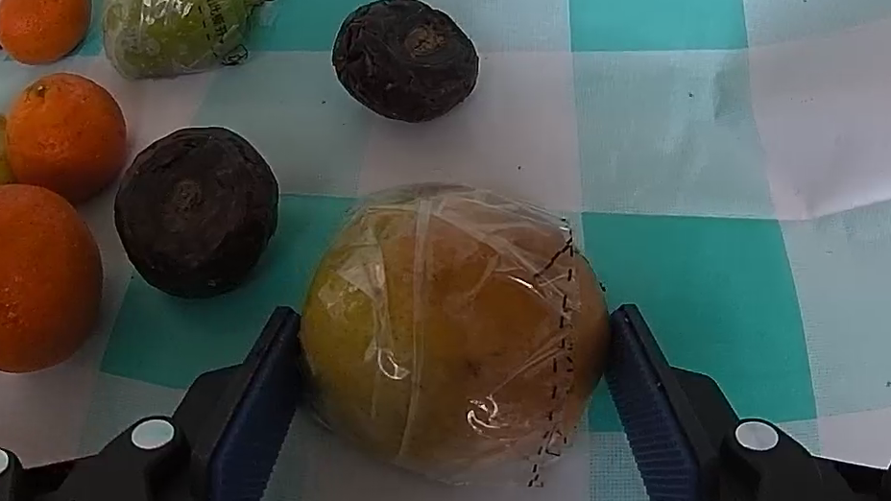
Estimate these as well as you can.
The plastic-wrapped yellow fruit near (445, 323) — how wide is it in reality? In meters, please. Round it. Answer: around 0.06 meters
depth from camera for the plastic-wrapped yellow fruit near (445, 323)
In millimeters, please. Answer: around 96 millimeters
